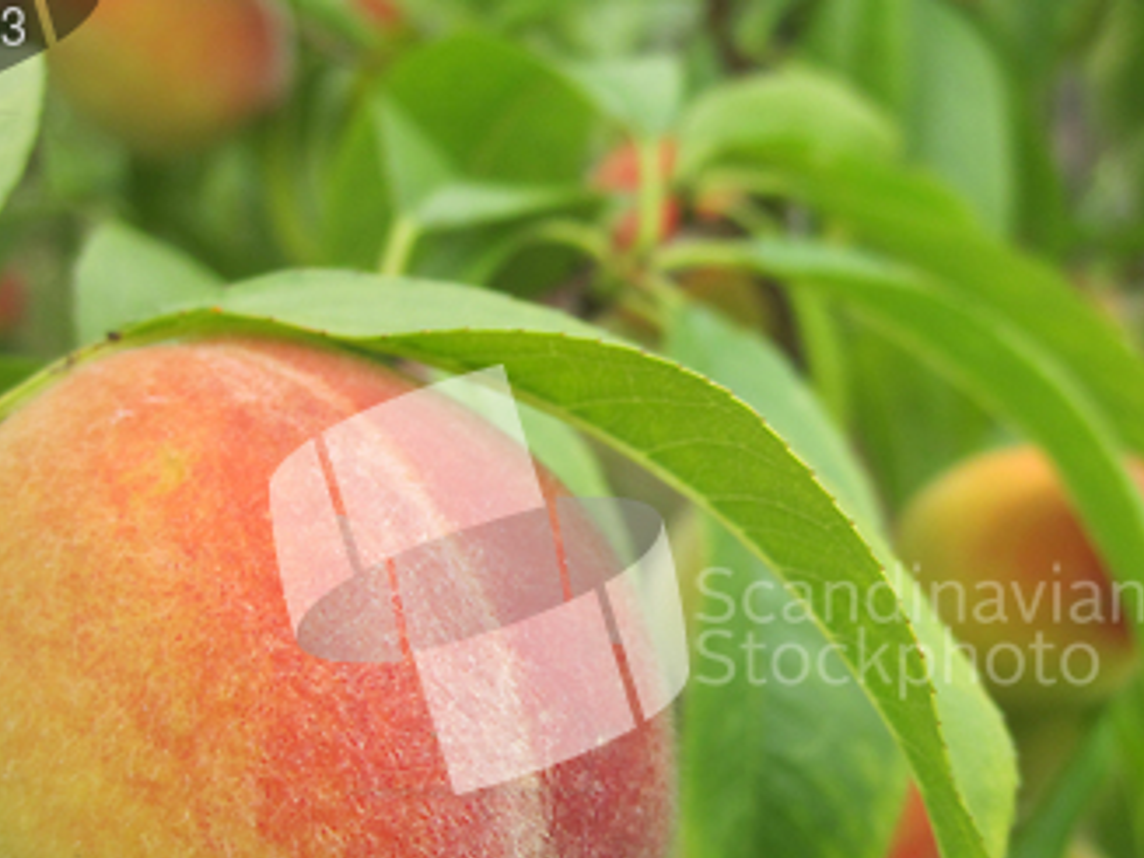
(1) Could you check which is nearer to the camera, the narrow green leaf located at x=998, y=292 or the ripe peach located at x=236, y=733?
Solution: the ripe peach
(2) quick check: pixel x=1030, y=201 or the green leaf located at x=743, y=506 closer to cam?
Solution: the green leaf located at x=743, y=506
(3) Relative to the camera, is pixel x=718, y=614 nearer than pixel x=218, y=474? Answer yes or no.
Solution: no
(4) depth of pixel x=393, y=716
Solution: around 5.8in
(5) Find the real distance, not the image one, between the ripe peach located at x=236, y=733 and the green leaf located at x=743, y=506.
Solution: around 1.9in
